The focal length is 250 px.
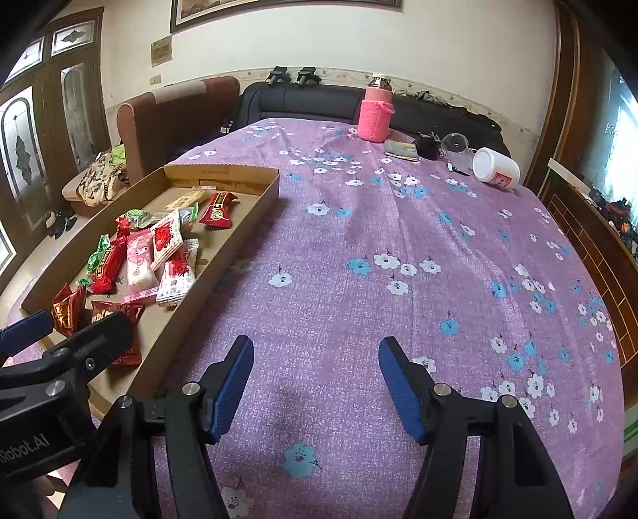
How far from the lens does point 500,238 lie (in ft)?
0.952

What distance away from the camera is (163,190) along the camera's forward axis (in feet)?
1.026

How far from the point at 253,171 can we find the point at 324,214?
0.109 meters

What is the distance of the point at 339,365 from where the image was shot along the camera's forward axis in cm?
16.1

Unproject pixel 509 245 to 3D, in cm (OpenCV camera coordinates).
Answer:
(29.4, -4.5, 28.2)

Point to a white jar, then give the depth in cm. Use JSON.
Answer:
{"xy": [497, 168], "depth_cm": 39.2}

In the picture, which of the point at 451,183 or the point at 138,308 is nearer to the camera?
the point at 138,308

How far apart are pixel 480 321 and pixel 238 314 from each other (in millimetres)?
217

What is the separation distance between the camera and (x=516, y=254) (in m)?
0.270

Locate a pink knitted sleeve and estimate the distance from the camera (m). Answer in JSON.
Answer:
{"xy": [375, 116], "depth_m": 0.486}

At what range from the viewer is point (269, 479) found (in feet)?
0.339

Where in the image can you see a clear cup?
(457,146)

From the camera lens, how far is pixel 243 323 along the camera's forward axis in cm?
17.5

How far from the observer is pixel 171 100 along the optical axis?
0.923m

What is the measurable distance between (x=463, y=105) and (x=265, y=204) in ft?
5.656

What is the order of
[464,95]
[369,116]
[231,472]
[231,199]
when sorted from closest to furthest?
[231,472]
[231,199]
[369,116]
[464,95]

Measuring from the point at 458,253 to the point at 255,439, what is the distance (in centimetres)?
27.7

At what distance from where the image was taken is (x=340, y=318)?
0.620ft

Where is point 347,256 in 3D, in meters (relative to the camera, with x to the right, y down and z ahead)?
(0.032, -0.018, 0.238)

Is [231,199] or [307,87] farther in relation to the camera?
[307,87]
